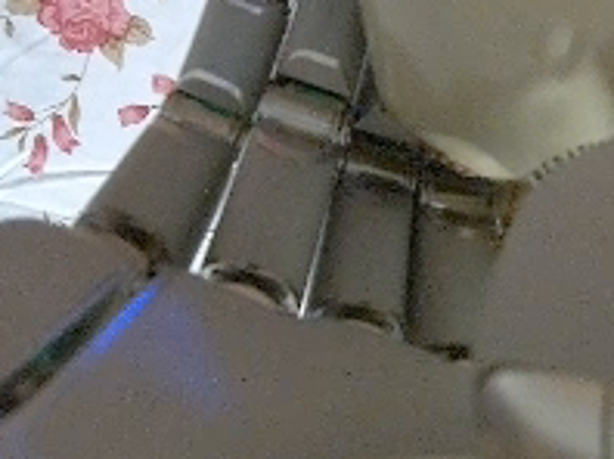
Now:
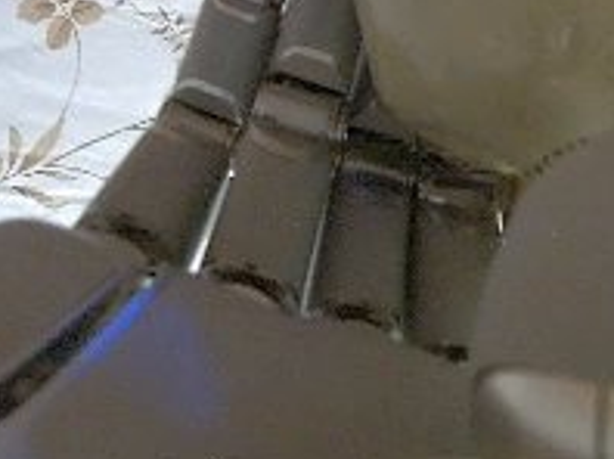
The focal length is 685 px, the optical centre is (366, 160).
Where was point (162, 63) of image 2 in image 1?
hidden
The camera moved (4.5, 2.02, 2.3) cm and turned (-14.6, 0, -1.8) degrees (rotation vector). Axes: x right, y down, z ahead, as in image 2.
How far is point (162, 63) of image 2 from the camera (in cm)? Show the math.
Match in image 1: hidden, so can't triangulate
Estimated depth: about 49.7 cm
